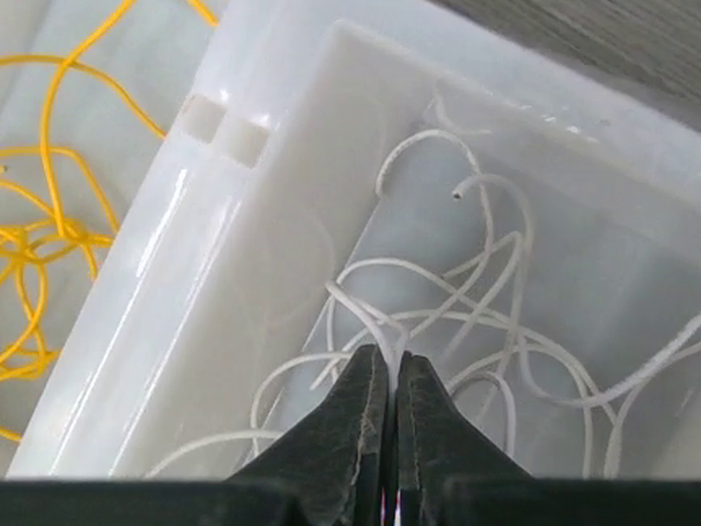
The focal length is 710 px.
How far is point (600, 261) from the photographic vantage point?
180 mm

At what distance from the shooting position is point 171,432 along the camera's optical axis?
139 mm

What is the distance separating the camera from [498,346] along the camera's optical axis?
18.7 centimetres

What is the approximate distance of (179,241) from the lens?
129 mm

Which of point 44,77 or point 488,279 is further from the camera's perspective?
point 44,77

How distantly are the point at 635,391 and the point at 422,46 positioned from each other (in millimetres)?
112

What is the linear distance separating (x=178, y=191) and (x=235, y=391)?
5.4 cm

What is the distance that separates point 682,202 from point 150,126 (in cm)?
15.6

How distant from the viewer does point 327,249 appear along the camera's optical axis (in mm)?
176

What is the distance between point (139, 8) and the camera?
216 millimetres

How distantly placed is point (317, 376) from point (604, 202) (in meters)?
0.091

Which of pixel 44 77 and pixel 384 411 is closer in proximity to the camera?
pixel 384 411

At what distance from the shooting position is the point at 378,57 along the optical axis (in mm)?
122

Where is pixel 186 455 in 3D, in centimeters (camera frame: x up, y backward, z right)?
(-4.1, -15.1, -3.5)

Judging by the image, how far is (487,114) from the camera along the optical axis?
4.69 inches

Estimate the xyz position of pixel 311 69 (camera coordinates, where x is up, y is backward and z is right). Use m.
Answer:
(0.033, -0.122, -0.006)

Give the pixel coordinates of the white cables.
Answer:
(493, 336)

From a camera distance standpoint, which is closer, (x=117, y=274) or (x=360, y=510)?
(x=360, y=510)
